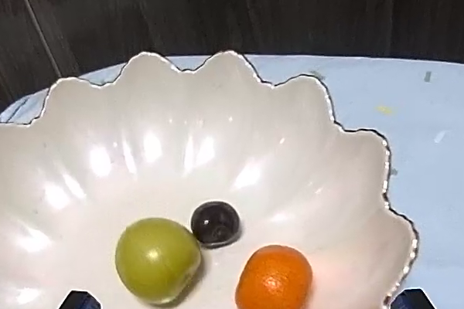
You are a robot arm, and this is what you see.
Query: Would the large green round fruit @ <158, 259> get closer to the centre if the camera's view shifted left?
Result: Yes
Query: A hand reaching in from which edge of the photo is less likely to knock the large green round fruit @ <158, 259>, right or left?
Result: Right
